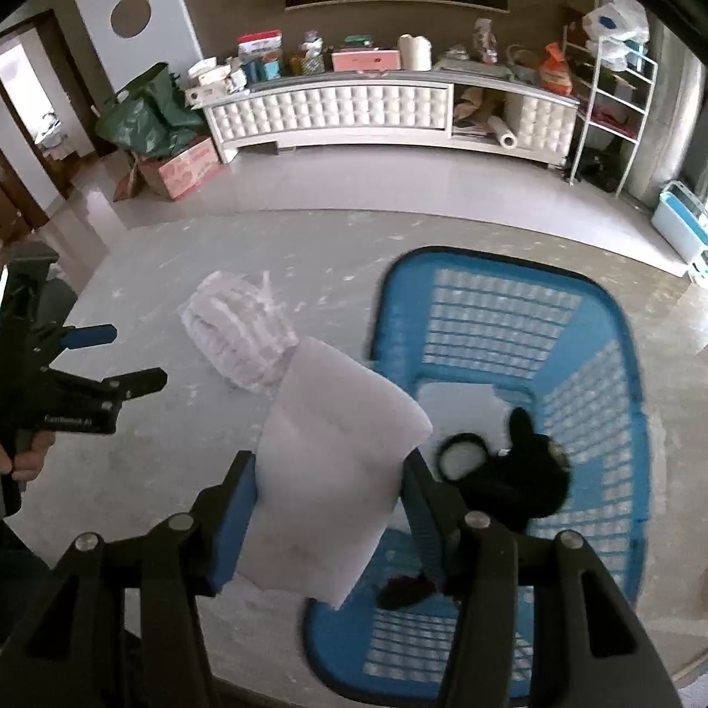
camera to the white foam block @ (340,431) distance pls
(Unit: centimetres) about 11.3 cm
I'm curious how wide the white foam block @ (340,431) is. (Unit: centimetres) about 5.2 cm
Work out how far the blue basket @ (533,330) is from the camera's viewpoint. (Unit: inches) about 9.0 in
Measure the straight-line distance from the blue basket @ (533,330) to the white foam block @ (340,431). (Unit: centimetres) about 20.3 cm
